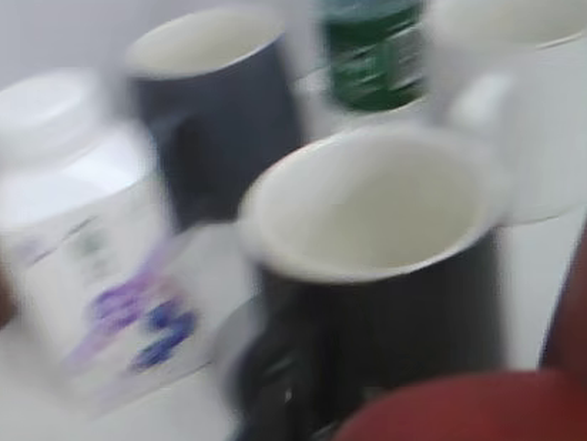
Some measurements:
Q: How long is it, the bottle at <74, 211>?
A: 126 millimeters
Q: check: width of the bottle at <74, 211> < 100 millimeters? Reply YES or NO.
A: YES
Q: If I'm looking through this camera, how far away is the bottle at <74, 211>?
A: 236 millimeters
